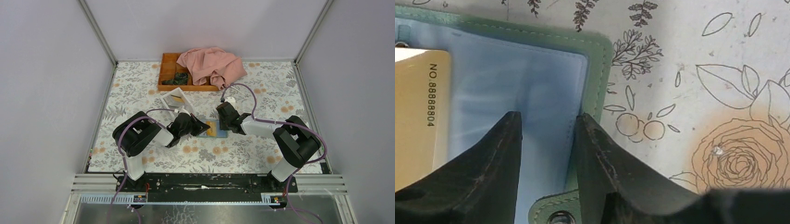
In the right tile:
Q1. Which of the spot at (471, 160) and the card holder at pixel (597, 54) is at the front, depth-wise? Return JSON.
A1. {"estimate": "spot at (471, 160)"}

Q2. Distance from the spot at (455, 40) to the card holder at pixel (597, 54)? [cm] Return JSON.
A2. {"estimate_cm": 5.4}

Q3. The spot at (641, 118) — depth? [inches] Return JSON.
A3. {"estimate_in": 6.3}

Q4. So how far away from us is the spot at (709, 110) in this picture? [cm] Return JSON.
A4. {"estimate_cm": 15.9}

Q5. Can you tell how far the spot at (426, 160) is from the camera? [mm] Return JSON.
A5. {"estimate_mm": 155}

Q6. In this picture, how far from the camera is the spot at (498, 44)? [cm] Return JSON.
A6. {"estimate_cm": 14.8}

